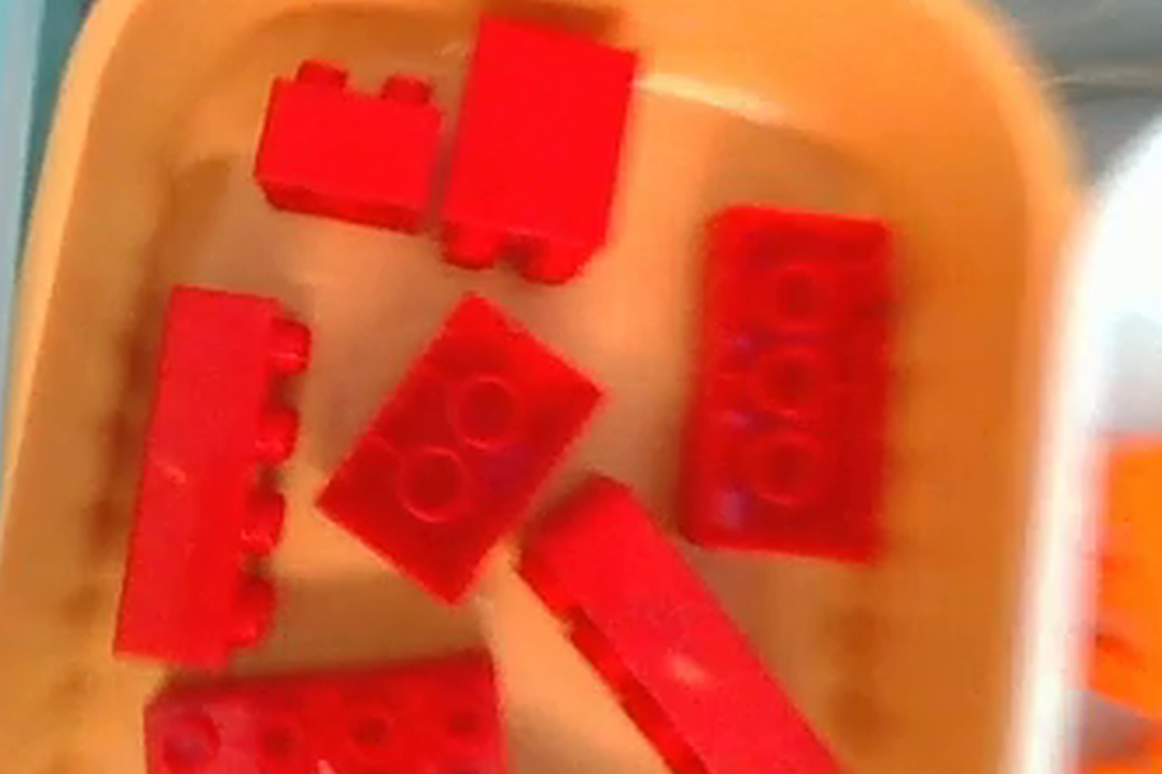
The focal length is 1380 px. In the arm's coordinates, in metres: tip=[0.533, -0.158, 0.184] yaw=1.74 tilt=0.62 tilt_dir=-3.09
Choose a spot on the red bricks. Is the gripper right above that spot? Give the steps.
Red bricks: at (467, 467)
Where the gripper would land: (443, 526)
Offset right in the picture ≈ 0.004 m
Offset up in the picture ≈ 0.011 m
Picture right, in the arm's axes = (cos(yaw), sin(yaw)) = (cos(1.74), sin(1.74)) = (-0.168, 0.986)
Picture up, in the arm's axes = (-sin(yaw), cos(yaw)) = (-0.986, -0.168)
Move = offset right × picture right + offset up × picture up = 0.004 × (-0.168, 0.986) + 0.011 × (-0.986, -0.168) = (-0.012, 0.002) m
Goal = tip + move = (0.533, -0.158) + (-0.012, 0.002) = (0.521, -0.156) m
Length of the move = √((-0.012)² + 0.002²) = 0.012 m
Lined up (within 0.02 m)? 0.012 < 0.02, so yes
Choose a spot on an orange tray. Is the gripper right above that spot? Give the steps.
Orange tray: at (939, 397)
Where the gripper would land: (443, 526)
Offset right in the picture ≈ 0.087 m
Offset up in the picture ≈ 0.023 m
Picture right, in the arm's axes = (cos(yaw), sin(yaw)) = (cos(1.74), sin(1.74)) = (-0.168, 0.986)
Picture up, in the arm's axes = (-sin(yaw), cos(yaw)) = (-0.986, -0.168)
Move = offset right × picture right + offset up × picture up = 0.087 × (-0.168, 0.986) + 0.023 × (-0.986, -0.168) = (-0.037, 0.082) m
Goal = tip + move = (0.533, -0.158) + (-0.037, 0.082) = (0.496, -0.076) m
Length of the move = √((-0.037)² + 0.082²) = 0.090 m
Lined up (within 0.02 m)? 0.090 ≥ 0.02, so no
